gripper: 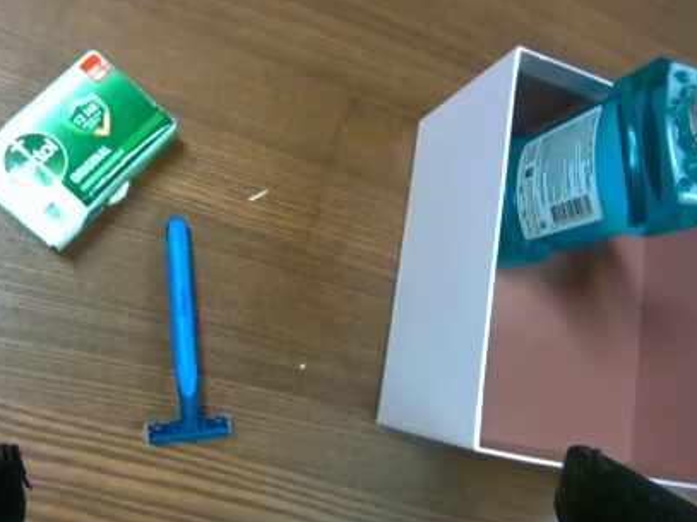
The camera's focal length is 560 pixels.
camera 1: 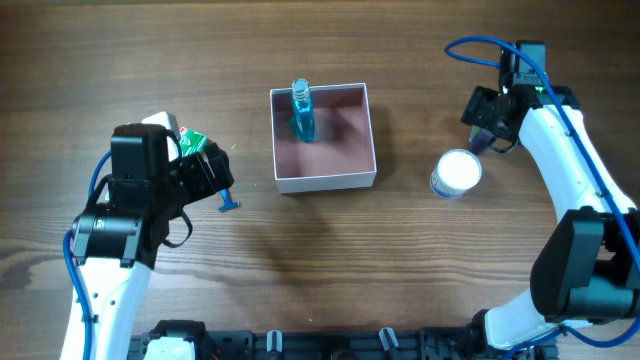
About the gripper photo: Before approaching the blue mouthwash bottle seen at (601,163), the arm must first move 15 cm to the right and 1 cm up.
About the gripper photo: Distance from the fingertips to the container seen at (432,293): 21 cm.
